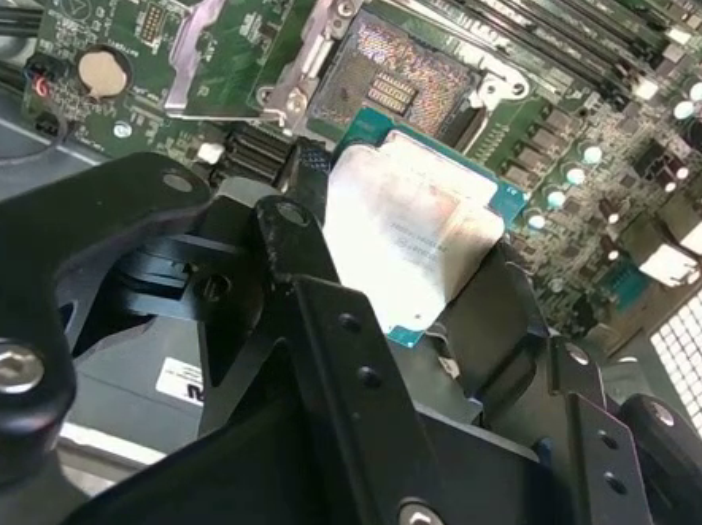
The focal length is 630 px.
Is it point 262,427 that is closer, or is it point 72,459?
point 262,427

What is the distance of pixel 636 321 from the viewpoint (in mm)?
314

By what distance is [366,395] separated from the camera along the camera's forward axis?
7.5cm

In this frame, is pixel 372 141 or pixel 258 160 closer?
pixel 372 141

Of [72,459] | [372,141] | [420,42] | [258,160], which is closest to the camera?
[372,141]

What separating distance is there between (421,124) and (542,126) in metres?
0.054

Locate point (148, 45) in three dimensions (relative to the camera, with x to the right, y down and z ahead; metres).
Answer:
(-0.086, -0.092, 0.266)

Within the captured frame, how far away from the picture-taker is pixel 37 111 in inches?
11.15

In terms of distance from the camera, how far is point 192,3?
256 millimetres

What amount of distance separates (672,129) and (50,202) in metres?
0.273

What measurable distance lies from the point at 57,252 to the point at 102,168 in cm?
2.4

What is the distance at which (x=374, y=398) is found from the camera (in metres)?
0.075

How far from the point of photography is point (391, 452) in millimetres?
69

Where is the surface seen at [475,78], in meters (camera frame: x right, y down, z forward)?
(0.053, -0.078, 0.266)

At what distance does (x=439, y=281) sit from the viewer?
152 millimetres

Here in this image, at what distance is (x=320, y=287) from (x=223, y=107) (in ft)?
0.689

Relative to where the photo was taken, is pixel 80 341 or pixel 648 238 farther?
pixel 648 238

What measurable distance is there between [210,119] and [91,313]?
198mm

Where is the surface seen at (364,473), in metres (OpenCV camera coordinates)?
(0.001, 0.022, 0.064)

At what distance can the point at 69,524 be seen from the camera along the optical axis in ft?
0.190

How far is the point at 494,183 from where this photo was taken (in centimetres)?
13.9

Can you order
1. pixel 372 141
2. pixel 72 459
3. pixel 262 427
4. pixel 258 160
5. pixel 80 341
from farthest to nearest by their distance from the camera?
pixel 258 160 > pixel 72 459 > pixel 372 141 > pixel 80 341 > pixel 262 427

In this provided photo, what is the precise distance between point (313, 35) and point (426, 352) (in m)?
0.159
